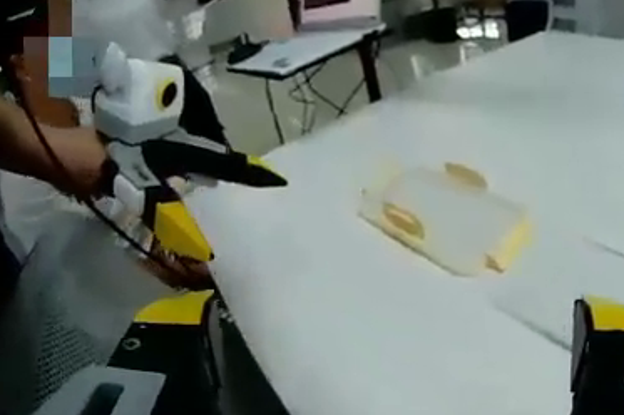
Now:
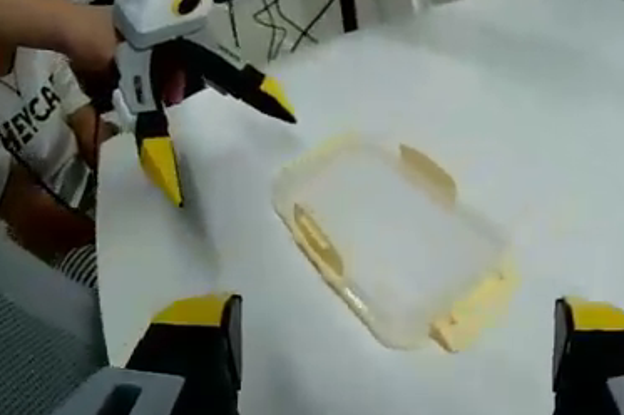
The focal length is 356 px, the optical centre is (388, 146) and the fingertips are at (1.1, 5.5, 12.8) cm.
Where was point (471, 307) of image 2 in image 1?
[509, 249]
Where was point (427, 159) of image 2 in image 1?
[466, 169]
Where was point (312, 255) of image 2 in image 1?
[396, 232]
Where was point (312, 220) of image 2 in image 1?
[399, 209]
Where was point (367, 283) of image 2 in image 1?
[438, 244]
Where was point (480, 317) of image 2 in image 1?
[517, 252]
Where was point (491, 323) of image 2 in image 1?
[525, 254]
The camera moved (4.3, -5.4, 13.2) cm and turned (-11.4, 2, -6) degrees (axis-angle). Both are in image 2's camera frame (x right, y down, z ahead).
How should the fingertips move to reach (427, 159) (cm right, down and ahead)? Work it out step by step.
Match in image 1: (466, 169)
Lens distortion: small
Corrected for the turn = (466, 169) rotated by (11.4, -2, 6) degrees = (454, 105)
Disparity in y = 105 − 159 = -54 px
Pixels from centre = 105 − 146 = -41 px
Depth = (focal length × move down − pixels from centre × move ahead) ÷ disparity = (356 × (-5.4) − (-41) × 13.2) ÷ (-54) = (-1922.4 − (-541.2)) ÷ (-54) = -1381.2 ÷ (-54) = 25.6 cm
Right of the camera = (x − centre x) × depth ÷ focal length = (427 − 388) × 25.6 ÷ 356 = 2.8 cm
Down from the camera = (y − centre y) × depth ÷ focal length = (159 − 146) × 25.6 ÷ 356 = 0.9 cm
From the fingertips = (right, down, depth) − fingertips = (2.8, 0.9, 25.6) − (1.1, 5.5, 12.8) = (1.7, -4.6, 12.8) cm
Between the fingers? no
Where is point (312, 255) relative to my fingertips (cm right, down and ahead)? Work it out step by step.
Match in image 1: (396, 232)
Lens distortion: small
Corrected for the turn = (396, 232) rotated by (11.4, -2, 6) degrees = (378, 159)
Disparity in y = 159 − 255 = -96 px
Pixels from centre = 159 − 146 = 13 px
Depth = (focal length × move down − pixels from centre × move ahead) ÷ disparity = (356 × (-5.4) − 13 × 13.2) ÷ (-96) = (-1922.4 − 171.6) ÷ (-96) = -2094 ÷ (-96) = 21.8 cm
Right of the camera ≈ -4.9 cm
Down from the camera ≈ 7.0 cm
From the fingertips = (right, down, depth) − fingertips = (-4.9, 7.0, 21.8) − (1.1, 5.5, 12.8) = (-6.0, 1.5, 9.0) cm
Between the fingers? no
